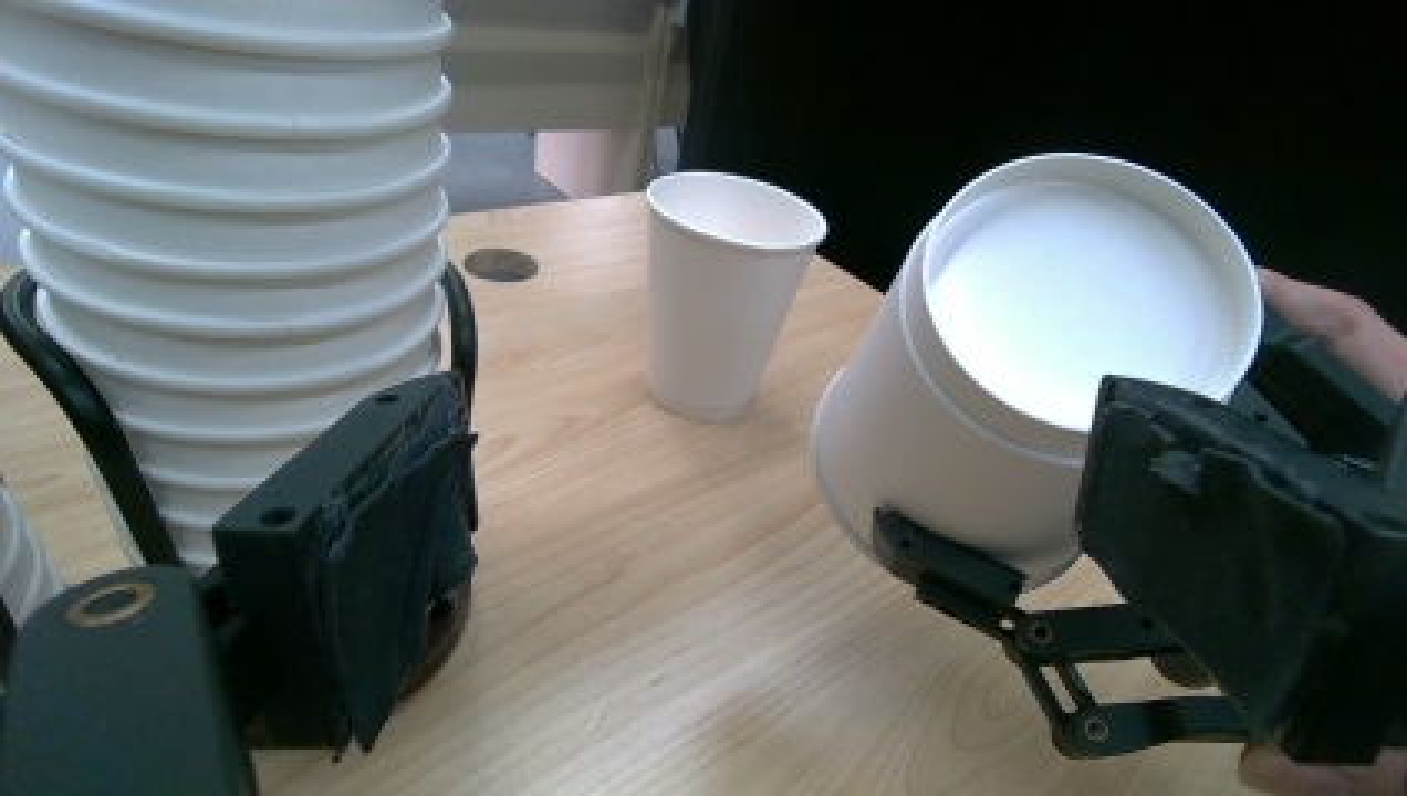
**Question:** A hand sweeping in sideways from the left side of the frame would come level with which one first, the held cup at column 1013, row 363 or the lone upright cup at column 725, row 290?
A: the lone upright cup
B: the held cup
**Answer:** A

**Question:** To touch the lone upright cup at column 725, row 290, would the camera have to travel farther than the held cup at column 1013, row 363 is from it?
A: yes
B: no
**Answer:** A

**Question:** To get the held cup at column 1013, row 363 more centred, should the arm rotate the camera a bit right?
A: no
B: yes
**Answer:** B

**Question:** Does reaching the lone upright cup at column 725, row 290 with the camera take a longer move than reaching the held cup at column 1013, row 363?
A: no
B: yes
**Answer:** B

